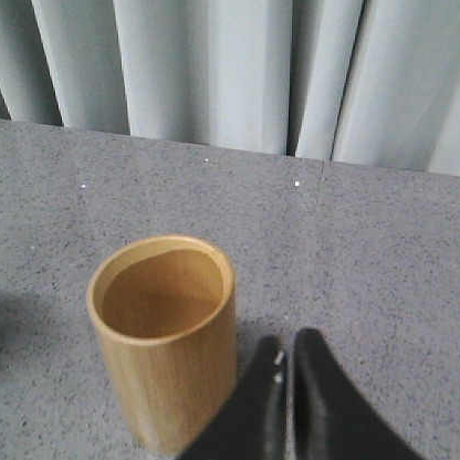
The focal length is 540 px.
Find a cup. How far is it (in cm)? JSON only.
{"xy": [160, 295], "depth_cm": 35.5}
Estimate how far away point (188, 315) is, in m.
0.370
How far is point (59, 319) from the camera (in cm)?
44.0
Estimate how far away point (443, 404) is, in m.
0.401
